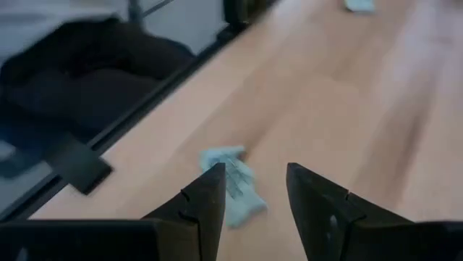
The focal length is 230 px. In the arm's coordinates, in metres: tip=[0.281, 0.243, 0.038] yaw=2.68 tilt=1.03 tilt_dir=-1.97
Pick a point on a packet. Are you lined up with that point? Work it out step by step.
Packet: at (233, 183)
Going straight down, the gripper lands at: (257, 206)
Error right in the picture ≈ -0.014 m
Error up in the picture ≈ 0.015 m
Picture right, in the arm's axes = (cos(yaw), sin(yaw)) = (cos(2.68), sin(2.68)) = (-0.895, 0.445)
Picture up, in the arm's axes = (-sin(yaw), cos(yaw)) = (-0.445, -0.895)
Move = error right * picture right + error up * picture up = -0.014 * (-0.895, 0.445) + 0.015 * (-0.445, -0.895) = (0.006, -0.020) m
New position = tip + move = (0.281, 0.243) + (0.006, -0.020) = (0.287, 0.223) m
Length of the move = sqrt(0.006^2 + (-0.020)^2) = 0.021 m
Lined up (within 0.02 m)? 0.021 >= 0.02, so no
